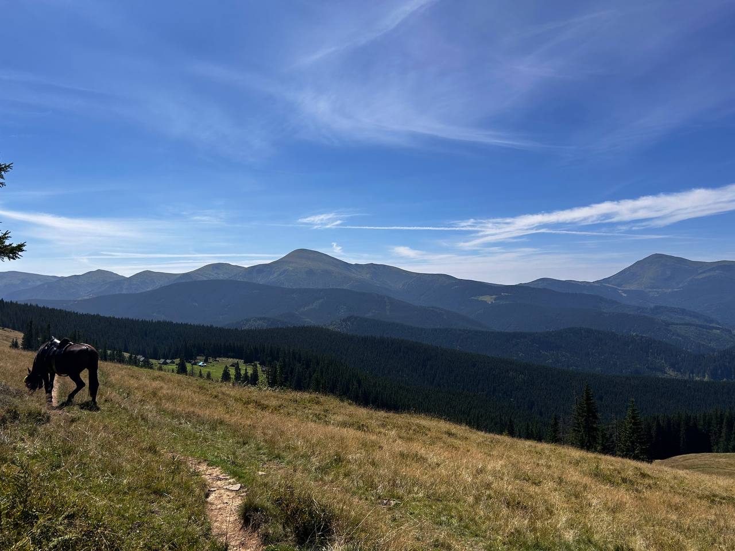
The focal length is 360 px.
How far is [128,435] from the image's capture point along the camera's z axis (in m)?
11.0

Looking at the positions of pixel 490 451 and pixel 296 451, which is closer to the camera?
pixel 296 451

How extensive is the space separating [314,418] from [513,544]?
1587cm

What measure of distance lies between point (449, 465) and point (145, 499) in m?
10.9

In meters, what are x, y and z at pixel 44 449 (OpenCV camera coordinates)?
(-7.36, 3.97, 8.09)

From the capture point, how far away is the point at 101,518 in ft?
17.7

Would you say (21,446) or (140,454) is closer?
(21,446)

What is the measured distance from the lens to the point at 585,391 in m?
64.9

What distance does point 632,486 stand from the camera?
54.6 ft

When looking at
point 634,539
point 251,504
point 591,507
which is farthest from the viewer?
point 591,507

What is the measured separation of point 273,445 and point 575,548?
9897mm

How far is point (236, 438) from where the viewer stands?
14.0m

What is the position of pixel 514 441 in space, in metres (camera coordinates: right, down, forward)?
(10.76, 12.14, 25.94)

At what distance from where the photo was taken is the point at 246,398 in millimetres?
25031

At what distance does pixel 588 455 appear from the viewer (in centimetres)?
2388

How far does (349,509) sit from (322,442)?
7.46 m

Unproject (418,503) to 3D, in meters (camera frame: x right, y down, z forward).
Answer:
(1.45, 6.44, 10.05)

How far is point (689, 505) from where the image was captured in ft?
45.9

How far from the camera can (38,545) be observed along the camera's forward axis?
4.41m

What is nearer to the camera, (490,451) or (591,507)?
(591,507)

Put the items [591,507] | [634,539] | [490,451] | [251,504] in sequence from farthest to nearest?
1. [490,451]
2. [591,507]
3. [634,539]
4. [251,504]

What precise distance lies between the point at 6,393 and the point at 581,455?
97.8ft

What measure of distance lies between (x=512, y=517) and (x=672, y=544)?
4.15 m
